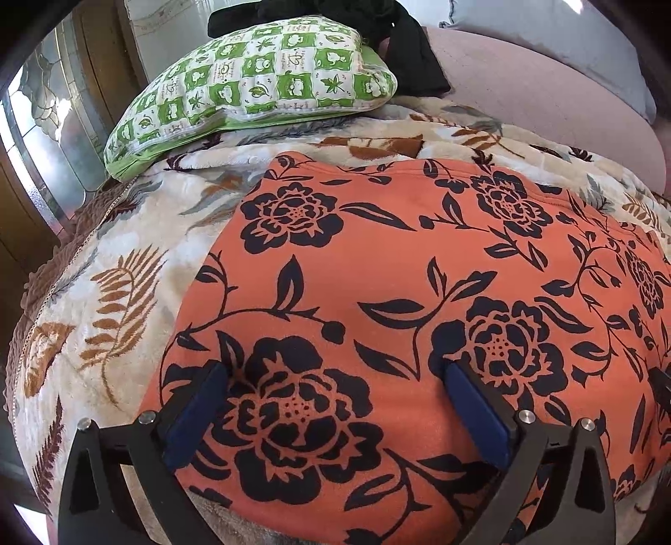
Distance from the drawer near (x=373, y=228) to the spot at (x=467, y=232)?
I'd need a view that shows the drawer, and this one doesn't.
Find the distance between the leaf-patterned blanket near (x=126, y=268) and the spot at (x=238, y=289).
Just about 19.7 centimetres.
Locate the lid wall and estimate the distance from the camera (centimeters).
I can't find the lid wall in this picture.
